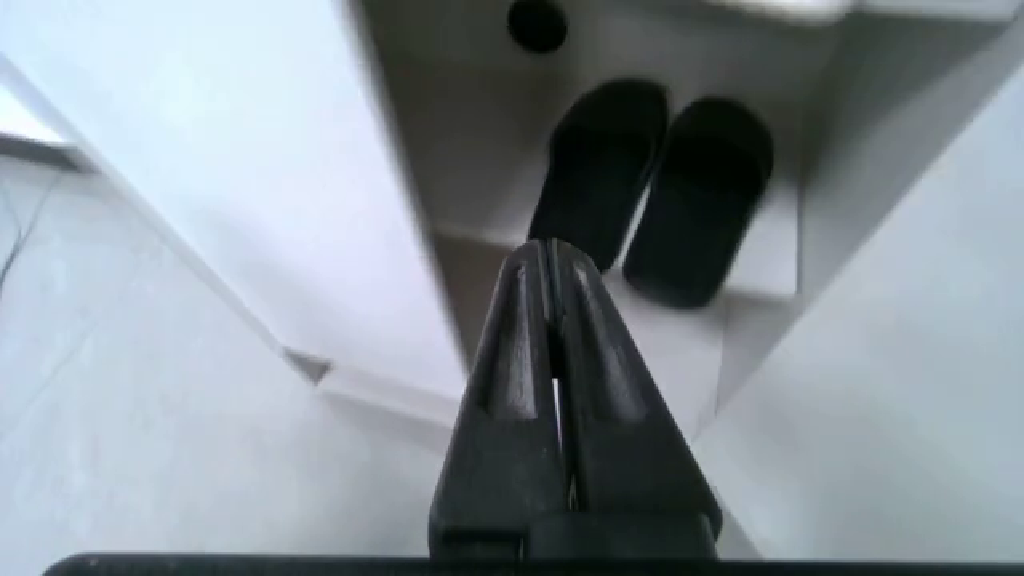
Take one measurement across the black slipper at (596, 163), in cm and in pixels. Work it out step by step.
True size: about 9.5 cm
Edges: (550, 145), (645, 184)
Size in pixels = sqrt((645 - 550)^2 + (184 - 145)^2) = 103 px
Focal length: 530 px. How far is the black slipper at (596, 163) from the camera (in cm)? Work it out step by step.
Depth = focal length * true size / size in pixels = 530 * 9.5 / 103 = 48.9 cm
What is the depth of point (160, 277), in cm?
99.8
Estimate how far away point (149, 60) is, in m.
0.303
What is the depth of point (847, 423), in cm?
34.5
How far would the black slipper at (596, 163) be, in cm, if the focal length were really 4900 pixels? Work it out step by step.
Depth = focal length * true size / size in pixels = 4900 * 9.5 / 103 = 451.9 cm
